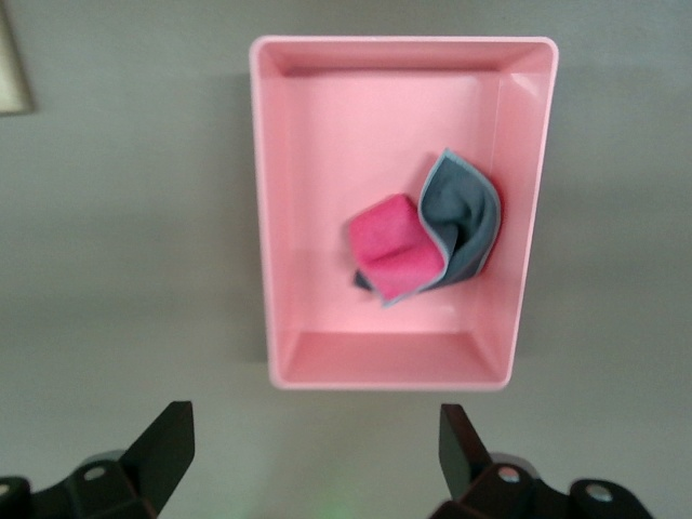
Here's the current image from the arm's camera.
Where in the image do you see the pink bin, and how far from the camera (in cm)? [304, 324], 51.1 centimeters
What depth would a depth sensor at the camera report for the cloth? ~45.4 centimeters
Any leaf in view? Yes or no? no
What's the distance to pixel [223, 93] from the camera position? ~42.8 centimeters
